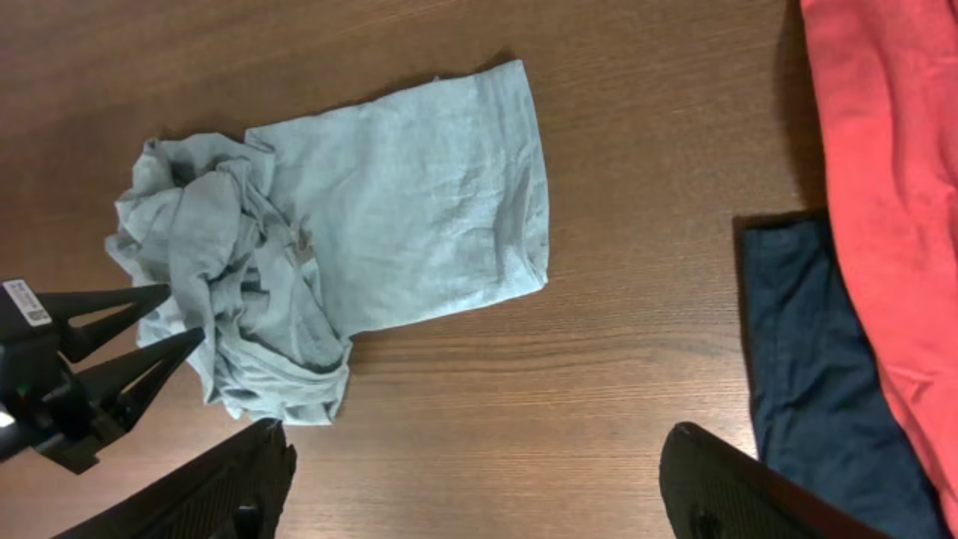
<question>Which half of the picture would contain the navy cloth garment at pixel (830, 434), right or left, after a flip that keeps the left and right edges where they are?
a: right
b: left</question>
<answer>a</answer>
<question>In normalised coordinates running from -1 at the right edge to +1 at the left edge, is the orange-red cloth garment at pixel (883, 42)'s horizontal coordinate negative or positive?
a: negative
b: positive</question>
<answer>a</answer>
